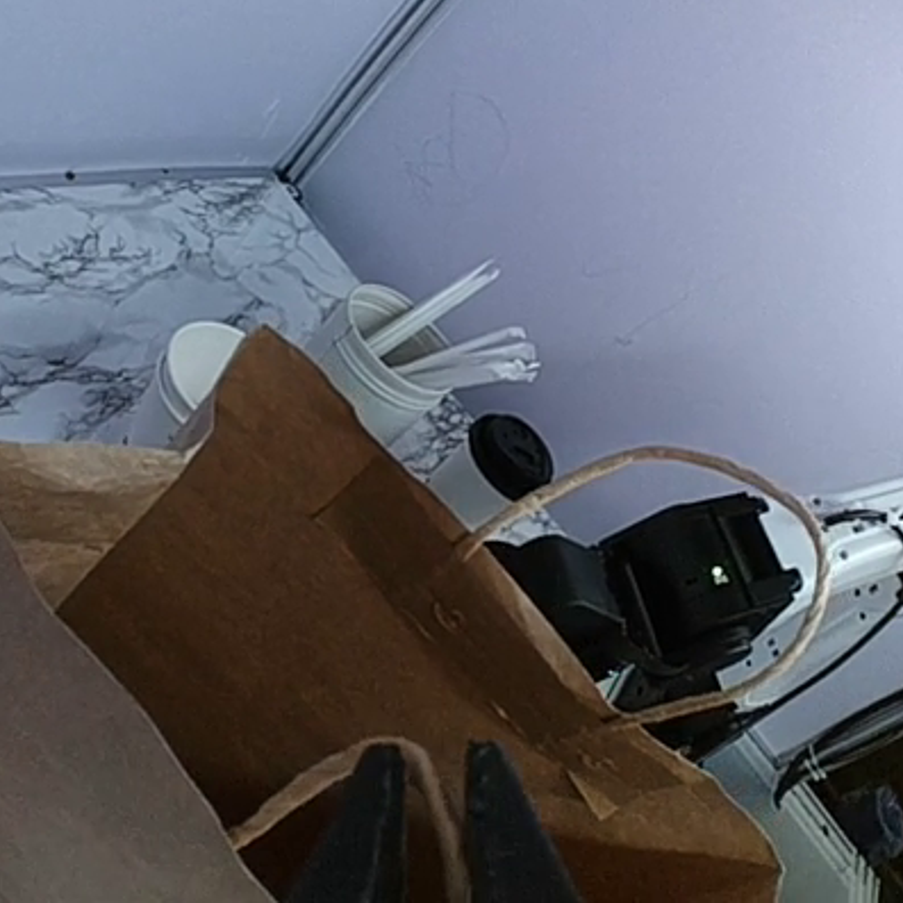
- Which way should the end effector shift to line up with the bag at column 269, row 608, left or right?
- Left
- Checking: how far is the bag at column 269, row 608 from my camera right now? A rough figure will do. Write numbers in words.
- Twenty-four centimetres
